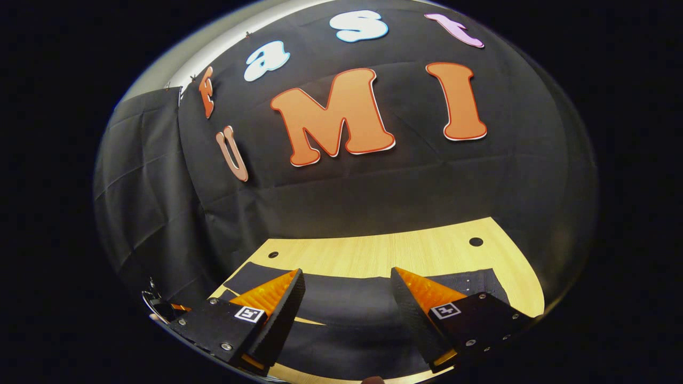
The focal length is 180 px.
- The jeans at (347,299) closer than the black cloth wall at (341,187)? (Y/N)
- Y.
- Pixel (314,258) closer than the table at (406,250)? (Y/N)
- N.
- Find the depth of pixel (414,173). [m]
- ~0.491 m.
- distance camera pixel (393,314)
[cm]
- ~28.8 cm.
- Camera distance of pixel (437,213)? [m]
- ~0.550 m.
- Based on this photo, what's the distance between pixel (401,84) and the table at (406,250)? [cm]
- ~59.2 cm.
